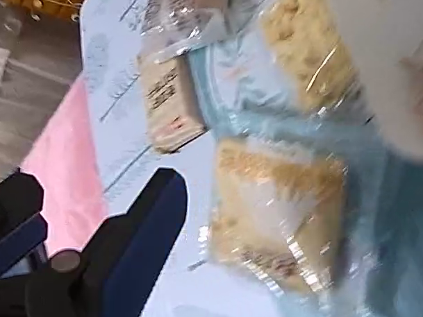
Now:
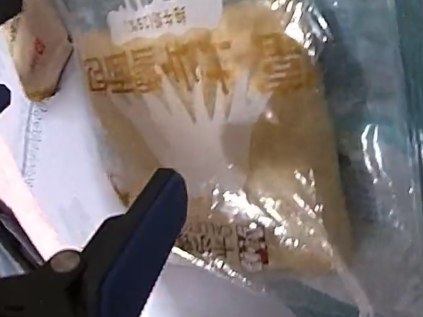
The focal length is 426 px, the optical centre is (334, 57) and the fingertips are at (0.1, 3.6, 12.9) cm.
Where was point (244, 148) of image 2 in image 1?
[298, 221]
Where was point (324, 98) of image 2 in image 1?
[342, 209]
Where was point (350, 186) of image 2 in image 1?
[343, 252]
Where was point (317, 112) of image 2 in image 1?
[337, 214]
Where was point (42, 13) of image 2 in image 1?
[187, 104]
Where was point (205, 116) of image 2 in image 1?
[285, 201]
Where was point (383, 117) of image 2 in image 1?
[364, 225]
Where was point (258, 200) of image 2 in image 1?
[296, 246]
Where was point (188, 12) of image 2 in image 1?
[296, 153]
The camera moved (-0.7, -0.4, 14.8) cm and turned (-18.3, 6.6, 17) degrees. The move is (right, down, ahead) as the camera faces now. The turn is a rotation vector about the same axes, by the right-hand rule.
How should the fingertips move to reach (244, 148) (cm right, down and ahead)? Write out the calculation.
Same point in image 1: (298, 221)
Lens distortion: too large to triangulate
Estimated depth ≈ 12.1 cm
Right of the camera = (x - centre x) × depth / focal length = (244 - 334) × 12.1 / 426 = -2.6 cm
Down from the camera = (y - centre y) × depth / focal length = (148 - 57) × 12.1 / 426 = 2.6 cm
From the fingertips = (right, down, depth) - fingertips = (-2.6, 2.6, 12.1) - (0.1, 3.6, 12.9) = (-2.7, -1.0, -0.8) cm
Between the fingers? maybe
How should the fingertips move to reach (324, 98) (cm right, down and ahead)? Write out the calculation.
Same point in image 1: (342, 209)
Lens distortion: too large to triangulate
Estimated depth ≈ 11.9 cm
Right of the camera = (x - centre x) × depth / focal length = (324 - 334) × 11.9 / 426 = -0.3 cm
Down from the camera = (y - centre y) × depth / focal length = (98 - 57) × 11.9 / 426 = 1.1 cm
From the fingertips = (right, down, depth) - fingertips = (-0.3, 1.1, 11.9) - (0.1, 3.6, 12.9) = (-0.4, -2.5, -1.0) cm
Between the fingers? no
